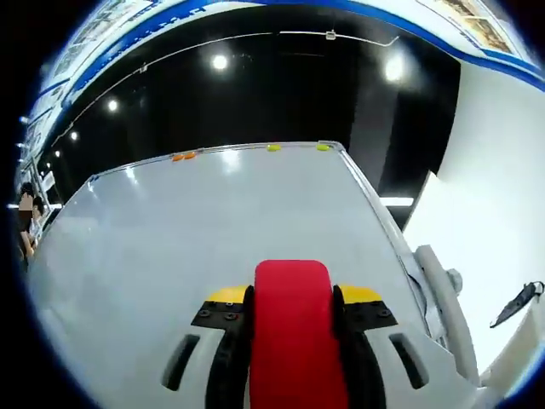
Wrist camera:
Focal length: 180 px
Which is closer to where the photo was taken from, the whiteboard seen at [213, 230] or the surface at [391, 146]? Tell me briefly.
The whiteboard seen at [213, 230] is closer.
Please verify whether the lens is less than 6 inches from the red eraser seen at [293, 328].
Yes
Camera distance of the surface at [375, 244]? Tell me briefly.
I'd estimate 6.2 inches.
